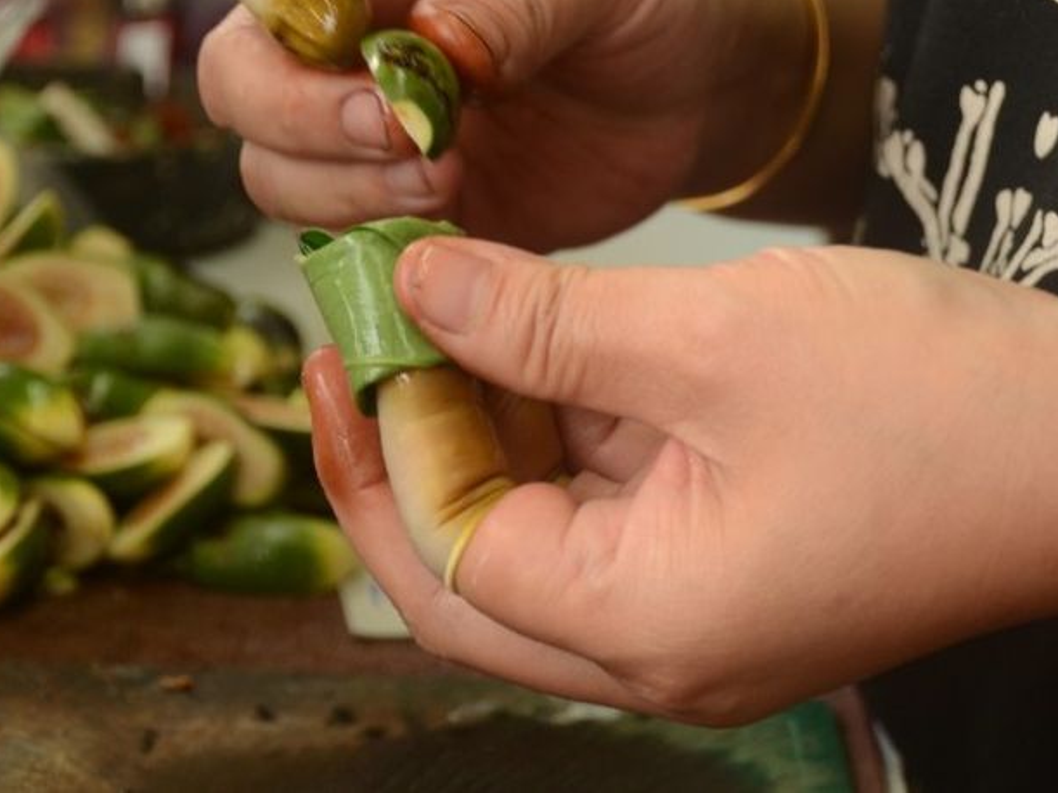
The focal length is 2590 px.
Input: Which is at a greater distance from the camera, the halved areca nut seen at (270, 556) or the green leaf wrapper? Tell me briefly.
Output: The farther one is the halved areca nut.
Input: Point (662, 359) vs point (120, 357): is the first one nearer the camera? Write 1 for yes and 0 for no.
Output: 1
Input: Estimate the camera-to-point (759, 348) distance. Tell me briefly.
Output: The depth is 44.5 centimetres.
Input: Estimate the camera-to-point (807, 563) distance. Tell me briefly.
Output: Its depth is about 44.4 centimetres.
